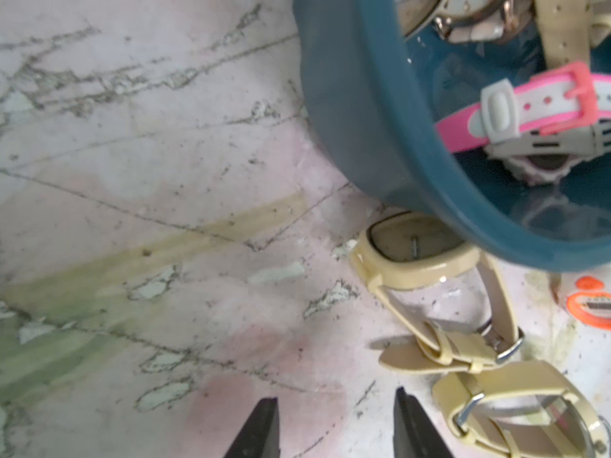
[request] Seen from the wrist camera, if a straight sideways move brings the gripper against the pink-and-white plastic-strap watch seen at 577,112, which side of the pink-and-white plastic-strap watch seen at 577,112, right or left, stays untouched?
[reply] right
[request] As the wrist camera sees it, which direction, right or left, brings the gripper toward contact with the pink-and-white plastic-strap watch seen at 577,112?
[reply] right
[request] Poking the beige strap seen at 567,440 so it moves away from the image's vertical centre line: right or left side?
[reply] left
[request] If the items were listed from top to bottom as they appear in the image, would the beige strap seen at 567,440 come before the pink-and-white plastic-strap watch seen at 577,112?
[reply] no
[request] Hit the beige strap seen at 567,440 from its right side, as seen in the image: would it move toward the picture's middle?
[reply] yes
